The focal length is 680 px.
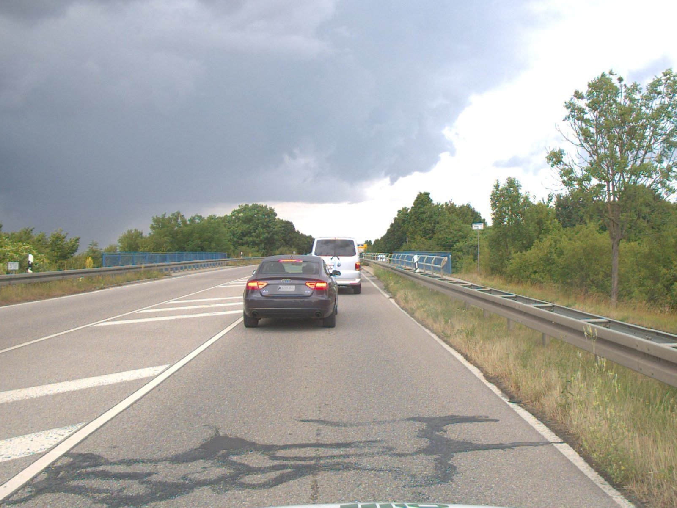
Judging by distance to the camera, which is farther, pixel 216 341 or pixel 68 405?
pixel 216 341

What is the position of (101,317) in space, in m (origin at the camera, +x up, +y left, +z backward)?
(-1.38, 5.40, -15.74)

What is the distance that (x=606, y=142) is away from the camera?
60.2 feet

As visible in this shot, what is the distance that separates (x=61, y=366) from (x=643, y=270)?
15.4 metres

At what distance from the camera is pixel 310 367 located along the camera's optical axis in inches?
357

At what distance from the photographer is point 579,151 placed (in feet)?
62.0

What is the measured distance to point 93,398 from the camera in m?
7.14

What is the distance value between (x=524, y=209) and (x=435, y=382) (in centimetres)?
2631

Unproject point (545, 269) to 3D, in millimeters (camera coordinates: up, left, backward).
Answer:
(-590, -8325, -27230)

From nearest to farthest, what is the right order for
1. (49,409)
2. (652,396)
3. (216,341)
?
(652,396) < (49,409) < (216,341)

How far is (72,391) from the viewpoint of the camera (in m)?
7.50

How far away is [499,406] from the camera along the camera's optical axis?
22.2 feet

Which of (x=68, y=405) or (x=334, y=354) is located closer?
(x=68, y=405)

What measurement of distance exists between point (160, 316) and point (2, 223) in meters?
18.0

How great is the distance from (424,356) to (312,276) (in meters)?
3.77

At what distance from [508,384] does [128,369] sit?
4.82 metres

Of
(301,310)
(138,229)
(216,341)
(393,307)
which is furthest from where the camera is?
(138,229)

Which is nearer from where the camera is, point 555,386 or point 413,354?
point 555,386

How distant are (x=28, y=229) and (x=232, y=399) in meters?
28.0

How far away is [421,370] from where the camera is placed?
8675mm

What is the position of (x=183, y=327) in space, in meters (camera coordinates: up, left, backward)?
(-1.40, 3.10, -13.80)

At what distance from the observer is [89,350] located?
1061 centimetres

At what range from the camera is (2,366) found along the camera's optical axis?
360 inches
